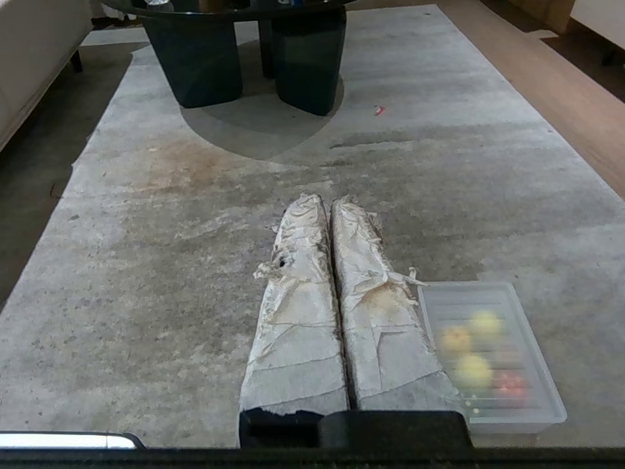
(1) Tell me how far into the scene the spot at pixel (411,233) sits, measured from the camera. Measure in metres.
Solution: 1.045 m
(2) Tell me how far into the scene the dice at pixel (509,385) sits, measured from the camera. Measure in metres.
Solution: 0.720 m
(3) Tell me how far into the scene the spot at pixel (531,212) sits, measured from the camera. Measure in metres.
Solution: 1.097 m
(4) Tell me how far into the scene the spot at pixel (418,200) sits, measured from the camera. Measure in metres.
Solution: 1.132 m
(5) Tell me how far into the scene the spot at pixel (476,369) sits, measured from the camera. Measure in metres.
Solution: 0.739 m
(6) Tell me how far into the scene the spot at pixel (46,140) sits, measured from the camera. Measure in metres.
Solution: 1.390 m
